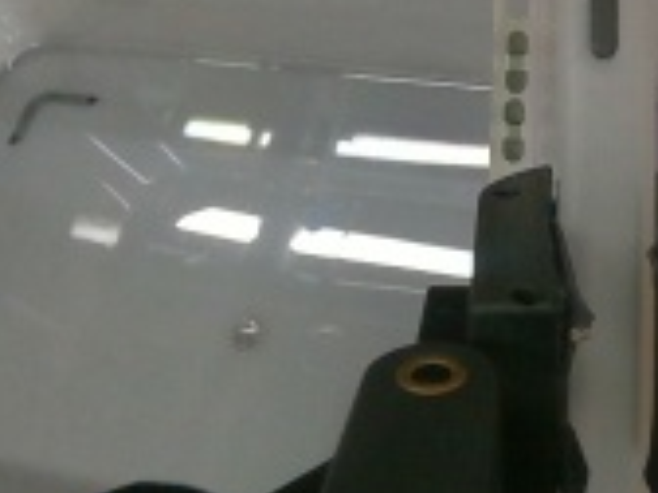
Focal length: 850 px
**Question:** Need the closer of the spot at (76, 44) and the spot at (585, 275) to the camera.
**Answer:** spot at (585, 275)

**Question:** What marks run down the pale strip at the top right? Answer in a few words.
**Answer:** a column of dark rounded spots

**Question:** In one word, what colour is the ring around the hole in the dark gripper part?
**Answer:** Gold

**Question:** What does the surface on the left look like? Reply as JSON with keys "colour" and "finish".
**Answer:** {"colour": "grey", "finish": "glossy"}

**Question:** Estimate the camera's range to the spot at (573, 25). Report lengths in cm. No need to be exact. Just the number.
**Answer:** 8

